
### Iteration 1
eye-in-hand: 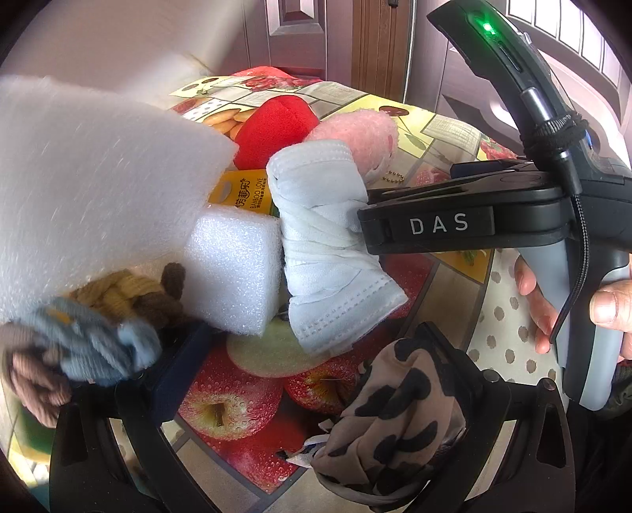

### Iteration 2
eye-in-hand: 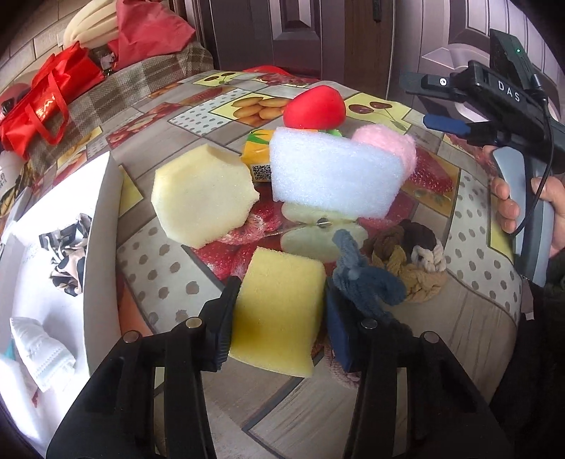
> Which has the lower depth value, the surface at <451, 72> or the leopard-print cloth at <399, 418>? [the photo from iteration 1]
The leopard-print cloth at <399, 418>.
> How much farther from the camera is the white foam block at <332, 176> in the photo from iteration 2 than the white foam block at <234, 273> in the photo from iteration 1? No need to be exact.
4 centimetres.
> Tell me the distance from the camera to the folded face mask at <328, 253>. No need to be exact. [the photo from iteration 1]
9 centimetres.
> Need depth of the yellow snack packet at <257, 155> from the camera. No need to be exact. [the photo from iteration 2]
17 centimetres.
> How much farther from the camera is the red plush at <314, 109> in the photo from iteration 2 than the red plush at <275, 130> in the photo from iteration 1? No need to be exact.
4 centimetres.
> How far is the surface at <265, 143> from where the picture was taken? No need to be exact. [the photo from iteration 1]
14 centimetres.
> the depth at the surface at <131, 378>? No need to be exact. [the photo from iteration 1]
6 centimetres.
